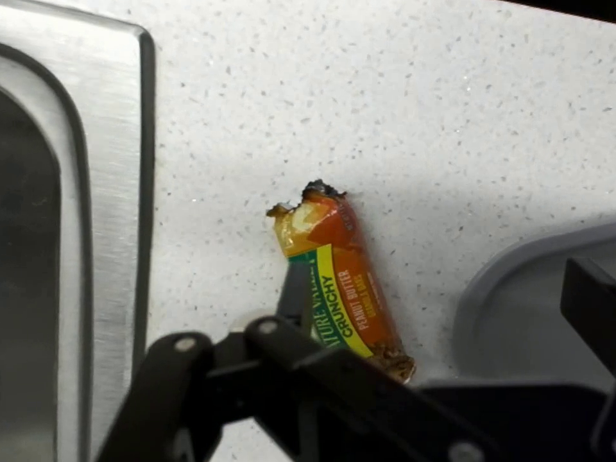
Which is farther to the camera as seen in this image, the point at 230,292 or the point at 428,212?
the point at 230,292

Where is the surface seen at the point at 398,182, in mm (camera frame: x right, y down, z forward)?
(48, -26, 248)

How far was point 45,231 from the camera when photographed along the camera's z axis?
404mm

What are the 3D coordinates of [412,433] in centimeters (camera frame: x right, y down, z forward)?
(1.6, 3.2, 7.2)

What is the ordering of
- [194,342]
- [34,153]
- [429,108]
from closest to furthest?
[194,342] < [429,108] < [34,153]

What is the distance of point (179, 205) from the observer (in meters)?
0.26

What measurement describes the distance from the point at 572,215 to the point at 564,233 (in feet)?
0.07

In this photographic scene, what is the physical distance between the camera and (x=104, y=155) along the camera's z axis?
0.823ft

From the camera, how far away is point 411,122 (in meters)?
0.24

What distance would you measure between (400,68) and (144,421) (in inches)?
7.87

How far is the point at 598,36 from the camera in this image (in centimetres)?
22.1

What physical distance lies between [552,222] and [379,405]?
0.21m

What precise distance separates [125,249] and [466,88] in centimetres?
20.0

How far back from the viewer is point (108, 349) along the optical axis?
282 millimetres

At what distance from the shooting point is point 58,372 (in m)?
0.30

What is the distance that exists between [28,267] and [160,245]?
0.22 metres

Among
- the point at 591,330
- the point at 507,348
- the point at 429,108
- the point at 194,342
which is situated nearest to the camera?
the point at 194,342

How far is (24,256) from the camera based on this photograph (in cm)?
41.3

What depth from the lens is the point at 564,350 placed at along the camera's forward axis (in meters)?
0.27

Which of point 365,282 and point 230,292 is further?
point 230,292

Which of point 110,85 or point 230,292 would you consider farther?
point 230,292

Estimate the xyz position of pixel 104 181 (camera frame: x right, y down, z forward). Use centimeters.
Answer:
(-10.6, -2.6, 25.5)

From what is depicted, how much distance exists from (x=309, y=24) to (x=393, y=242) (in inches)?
4.75
